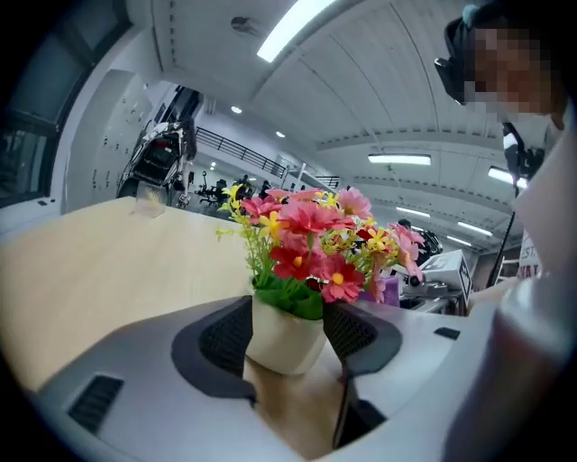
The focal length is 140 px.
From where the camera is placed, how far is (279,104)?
215.9cm

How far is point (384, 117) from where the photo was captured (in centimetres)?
158.1

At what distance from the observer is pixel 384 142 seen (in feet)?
6.38

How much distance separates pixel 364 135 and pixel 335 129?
621mm

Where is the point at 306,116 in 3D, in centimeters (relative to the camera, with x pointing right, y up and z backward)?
(37.7, 236.1, -234.5)

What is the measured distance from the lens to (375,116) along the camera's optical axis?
1.66 meters

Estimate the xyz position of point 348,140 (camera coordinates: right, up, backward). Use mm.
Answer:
(1324, 1998, -2567)

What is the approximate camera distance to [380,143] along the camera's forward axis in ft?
6.55

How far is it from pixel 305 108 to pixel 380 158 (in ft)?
5.78

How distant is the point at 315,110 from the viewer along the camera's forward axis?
6.850 ft

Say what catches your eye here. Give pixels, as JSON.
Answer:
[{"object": "small cream flower pot", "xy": [281, 338]}]

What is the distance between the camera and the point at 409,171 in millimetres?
2588

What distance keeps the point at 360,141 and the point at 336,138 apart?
627mm

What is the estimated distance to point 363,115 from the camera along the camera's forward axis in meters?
1.76
